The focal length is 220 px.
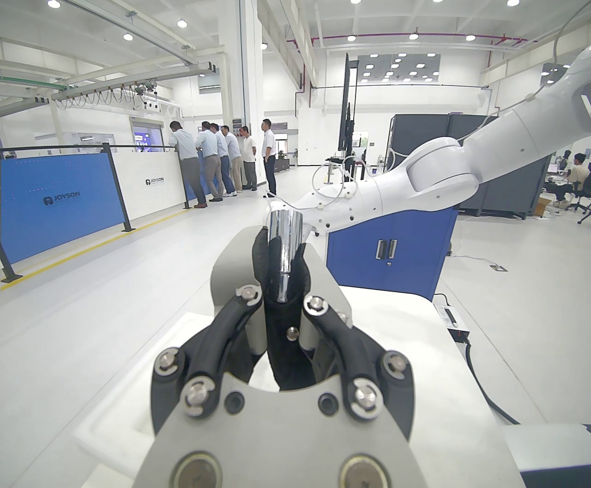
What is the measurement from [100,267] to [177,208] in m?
2.360

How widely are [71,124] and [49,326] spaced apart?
5939 mm

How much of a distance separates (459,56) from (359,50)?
2.658m

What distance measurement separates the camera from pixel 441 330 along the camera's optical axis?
538mm

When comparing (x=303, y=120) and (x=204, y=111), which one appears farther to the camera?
(x=303, y=120)

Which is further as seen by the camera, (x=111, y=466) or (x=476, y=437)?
(x=476, y=437)

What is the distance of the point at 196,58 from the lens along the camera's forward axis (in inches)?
192.11

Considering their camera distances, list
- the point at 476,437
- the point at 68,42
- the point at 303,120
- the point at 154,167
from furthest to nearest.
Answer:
the point at 303,120 > the point at 68,42 > the point at 154,167 > the point at 476,437

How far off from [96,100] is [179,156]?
3876 mm

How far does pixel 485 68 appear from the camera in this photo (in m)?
5.348

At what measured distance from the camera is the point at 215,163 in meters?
4.434

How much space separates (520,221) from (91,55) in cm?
954.9

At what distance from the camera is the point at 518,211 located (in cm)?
358.8

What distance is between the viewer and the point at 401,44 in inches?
213.90

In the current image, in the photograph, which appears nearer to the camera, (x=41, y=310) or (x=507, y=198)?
(x=41, y=310)

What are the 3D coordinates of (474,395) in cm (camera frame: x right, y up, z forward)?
(35.6, -27.3, 37.7)

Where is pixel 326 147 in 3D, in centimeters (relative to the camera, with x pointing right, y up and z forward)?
(139.5, 316.9, 688.4)

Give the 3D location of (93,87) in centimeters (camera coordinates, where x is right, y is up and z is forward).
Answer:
(-463.2, 394.3, 498.8)

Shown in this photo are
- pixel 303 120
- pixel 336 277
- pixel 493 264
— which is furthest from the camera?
pixel 303 120

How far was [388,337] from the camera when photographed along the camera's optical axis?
52.5 centimetres

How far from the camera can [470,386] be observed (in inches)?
15.61

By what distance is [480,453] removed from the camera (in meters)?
0.291

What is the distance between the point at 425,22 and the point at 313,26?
2747 millimetres
